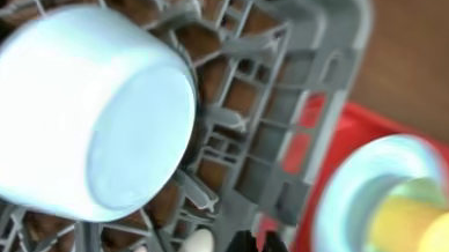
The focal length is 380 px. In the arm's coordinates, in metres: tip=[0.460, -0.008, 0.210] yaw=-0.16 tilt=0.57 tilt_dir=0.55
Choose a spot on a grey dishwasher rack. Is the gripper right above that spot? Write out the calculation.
Grey dishwasher rack: at (335, 36)
Spot straight below the gripper: (158, 158)
Offset right in the picture ≈ 0.127 m
Offset up in the picture ≈ 0.076 m
Picture right, in the arm's axes = (cos(yaw), sin(yaw)) = (cos(-0.16), sin(-0.16)) = (0.987, -0.159)
Picture up, in the arm's axes = (-sin(yaw), cos(yaw)) = (0.159, 0.987)
Move = offset right · picture right + offset up · picture up = 0.127 · (0.987, -0.159) + 0.076 · (0.159, 0.987) = (0.137, 0.055) m
New position = tip + move = (0.460, -0.008) + (0.137, 0.055) = (0.597, 0.047) m
Length of the move = √(0.137² + 0.055²) = 0.148 m
Lined up (within 0.02 m)? 0.148 ≥ 0.02, so no
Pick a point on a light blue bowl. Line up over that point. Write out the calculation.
Light blue bowl: at (79, 111)
Spot straight below the gripper: (158, 158)
Offset right in the picture ≈ -0.039 m
Offset up in the picture ≈ 0.029 m
Picture right, in the arm's axes = (cos(yaw), sin(yaw)) = (cos(-0.16), sin(-0.16)) = (0.987, -0.159)
Picture up, in the arm's axes = (-sin(yaw), cos(yaw)) = (0.159, 0.987)
Move = offset right · picture right + offset up · picture up = -0.039 · (0.987, -0.159) + 0.029 · (0.159, 0.987) = (-0.034, 0.035) m
New position = tip + move = (0.460, -0.008) + (-0.034, 0.035) = (0.426, 0.027) m
Length of the move = √((-0.034)² + 0.035²) = 0.049 m
Lined up before the move (within 0.02 m)? 0.049 ≥ 0.02, so no
